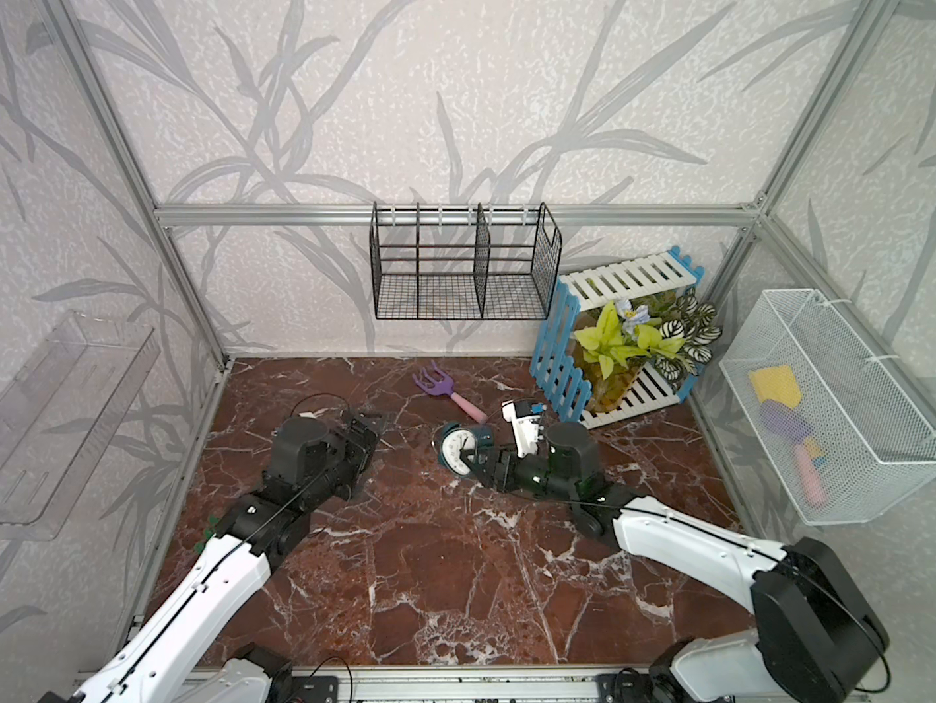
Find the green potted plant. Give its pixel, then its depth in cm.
(668, 335), 89.9 cm
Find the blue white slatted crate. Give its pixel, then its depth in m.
(557, 363), 1.038 m
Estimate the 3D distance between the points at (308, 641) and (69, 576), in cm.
39.1
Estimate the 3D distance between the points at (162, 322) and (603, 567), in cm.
101.3
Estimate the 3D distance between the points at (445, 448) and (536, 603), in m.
0.316
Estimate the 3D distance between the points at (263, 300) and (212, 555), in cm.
76.8
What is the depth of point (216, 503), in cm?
97.8
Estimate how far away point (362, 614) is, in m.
0.840
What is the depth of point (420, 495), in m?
0.987
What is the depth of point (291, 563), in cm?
89.7
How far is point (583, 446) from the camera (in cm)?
64.0
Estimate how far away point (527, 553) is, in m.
0.908
